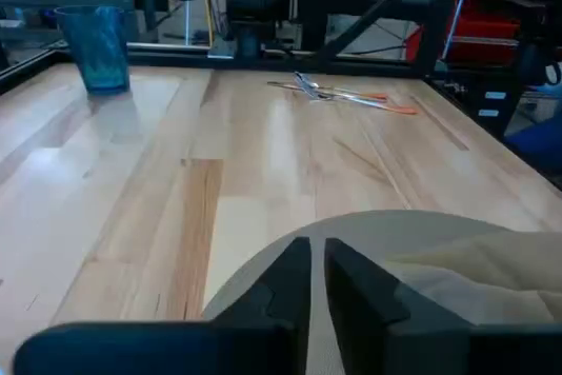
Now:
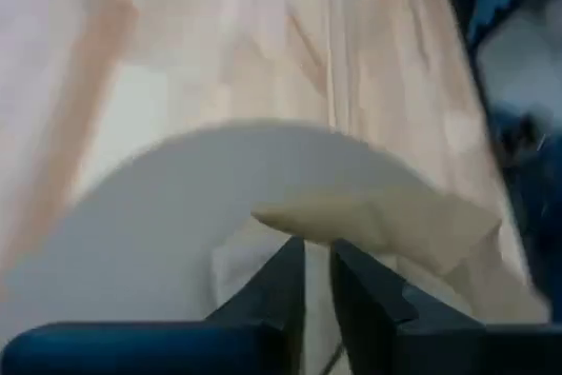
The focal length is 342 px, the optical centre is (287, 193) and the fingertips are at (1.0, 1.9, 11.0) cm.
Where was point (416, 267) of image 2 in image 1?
[561, 298]
